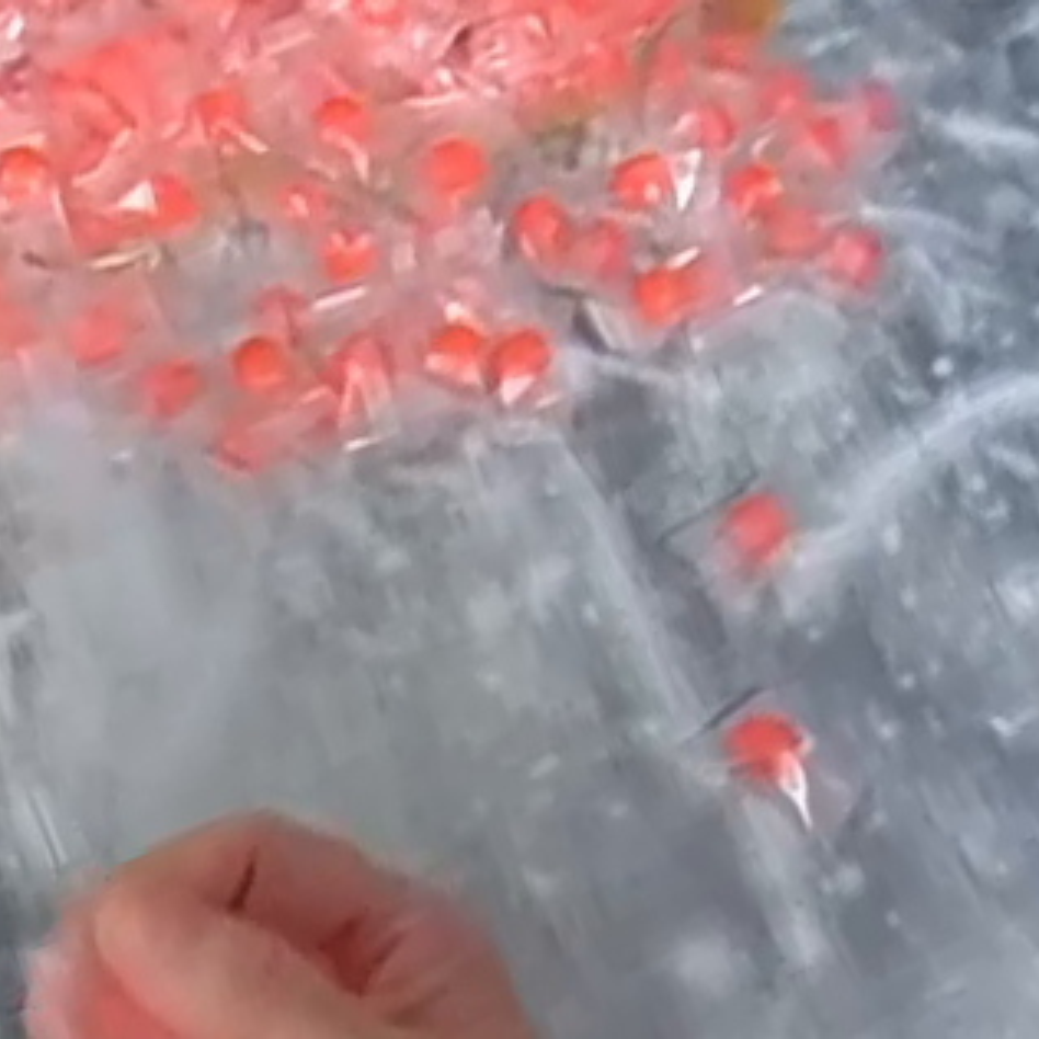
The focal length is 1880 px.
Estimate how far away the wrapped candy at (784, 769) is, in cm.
57.9
